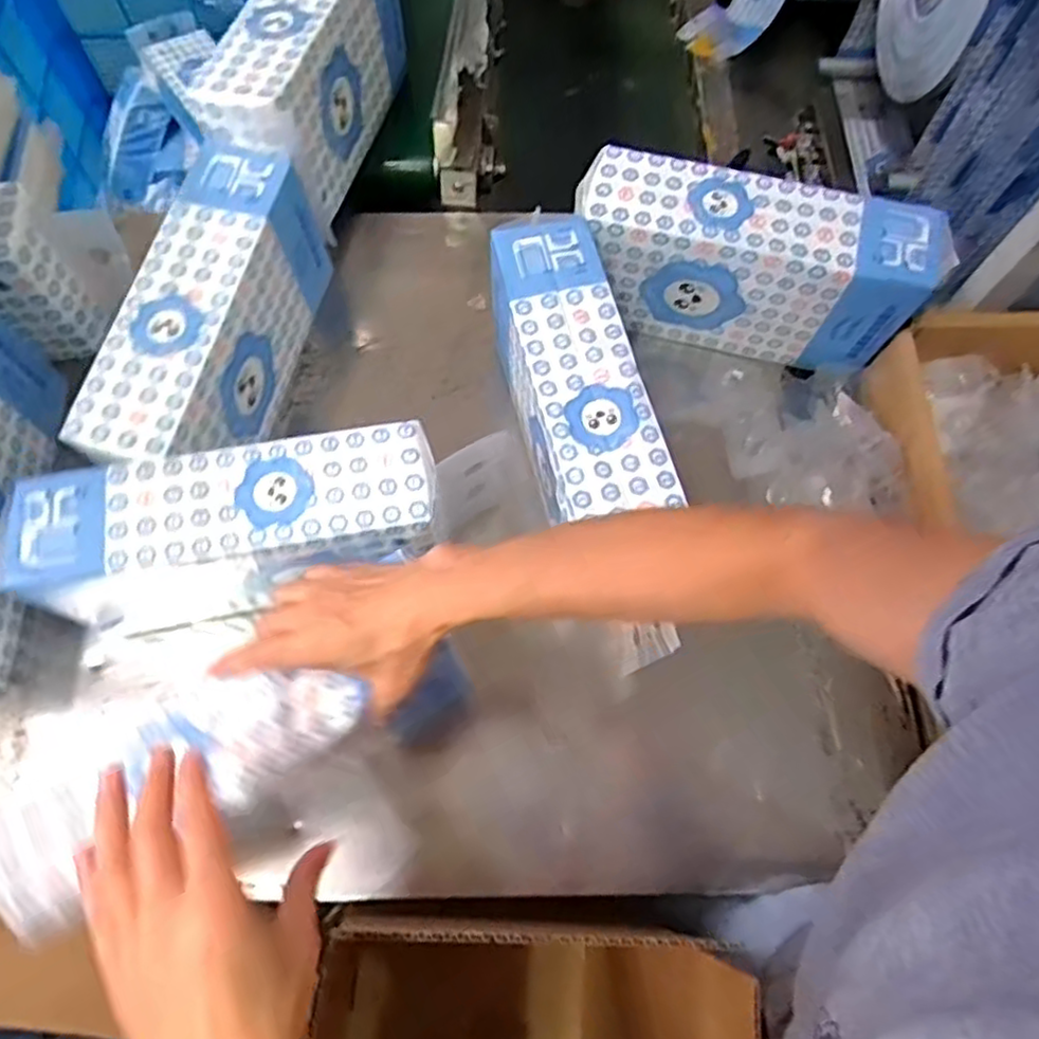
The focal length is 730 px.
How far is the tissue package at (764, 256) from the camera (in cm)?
74.7
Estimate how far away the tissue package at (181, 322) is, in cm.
70.8
